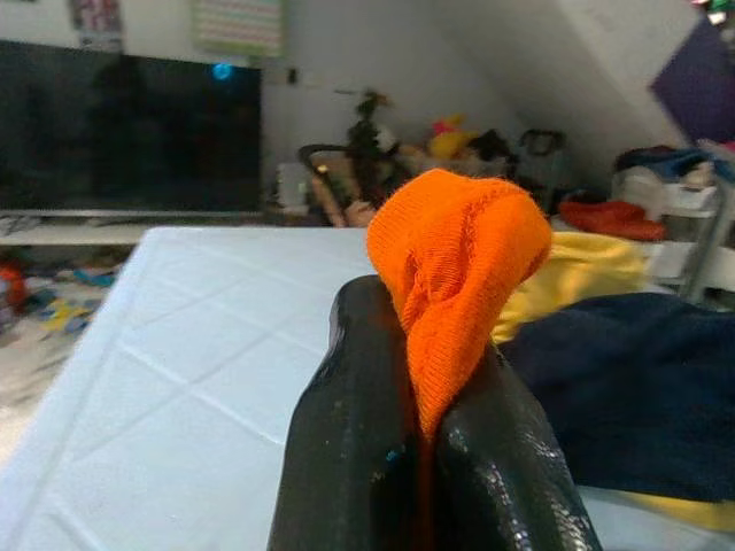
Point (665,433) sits 26.7 cm from the camera.
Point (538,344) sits 31.8 cm from the camera.
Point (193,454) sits 29.0 cm from the camera.
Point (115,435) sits 30.1 cm from the camera.
